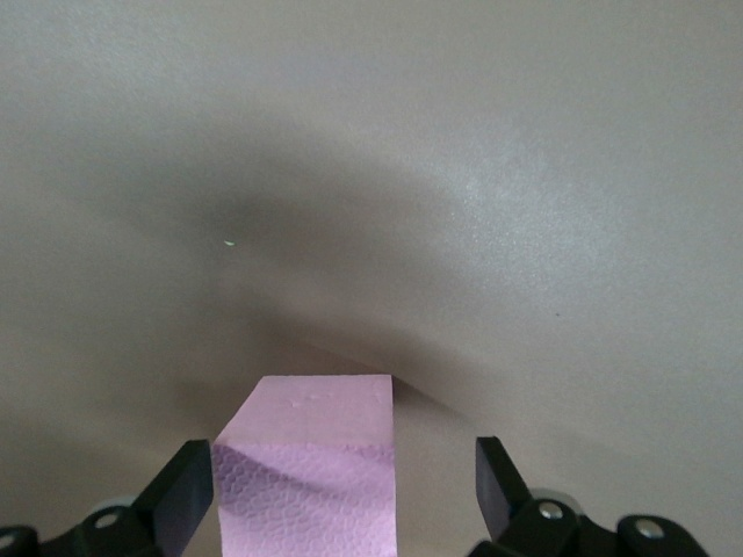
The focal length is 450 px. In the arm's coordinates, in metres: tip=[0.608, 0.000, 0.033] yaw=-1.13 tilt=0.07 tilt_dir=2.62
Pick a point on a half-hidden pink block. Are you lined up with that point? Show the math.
Half-hidden pink block: pixel (311, 469)
Spot straight below the gripper: (344, 443)
Gap right in the picture ~ -0.006 m
Gap up in the picture ~ 0.005 m (measured in the arm's xy plane; from this camera angle, the point appears below the landing spot)
Picture right, in the arm's axes = (cos(yaw), sin(yaw)) = (cos(-1.13), sin(-1.13)) = (0.427, -0.904)
Picture up, in the arm's axes = (-sin(yaw), cos(yaw)) = (0.904, 0.427)
Move = gap right * picture right + gap up * picture up = -0.006 * (0.427, -0.904) + 0.005 * (0.904, 0.427) = (0.002, 0.008) m
Goal = tip + move = (0.608, 0.000) + (0.002, 0.008) = (0.610, 0.008) m
Length of the move = sqrt(0.002**2 + 0.008**2) = 0.008 m
Lined up (within 0.02 m)? 0.008 < 0.02, so yes
